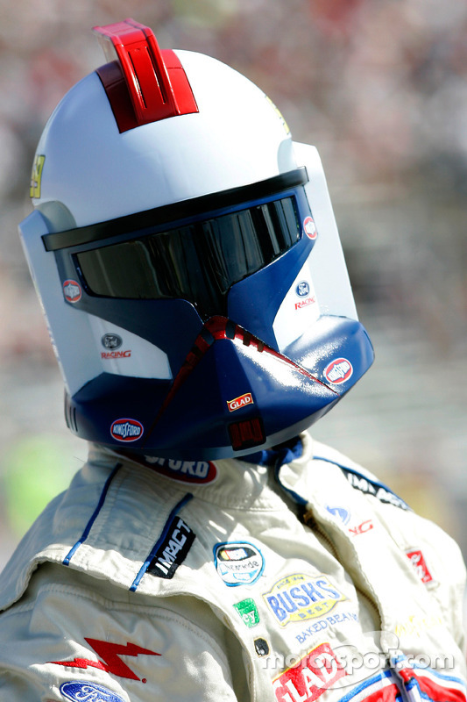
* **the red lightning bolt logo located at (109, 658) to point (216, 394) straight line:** 220 millimeters
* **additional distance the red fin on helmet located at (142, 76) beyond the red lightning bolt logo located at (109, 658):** 123 millimeters
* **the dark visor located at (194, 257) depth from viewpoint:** 891 millimeters
